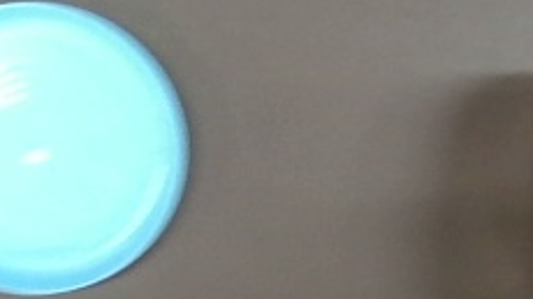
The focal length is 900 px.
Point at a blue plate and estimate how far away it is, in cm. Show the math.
Position in the image: (31, 130)
Endpoints: (31, 3), (31, 293)
Size in the image = 293 - 3 = 290 px
Actual size: about 18.5 cm
Distance from the camera = focal length * actual size / size in the image = 900 * 18.5 / 290 = 57.4 cm
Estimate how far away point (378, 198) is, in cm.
64.3
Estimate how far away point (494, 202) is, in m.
0.663
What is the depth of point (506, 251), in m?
0.669
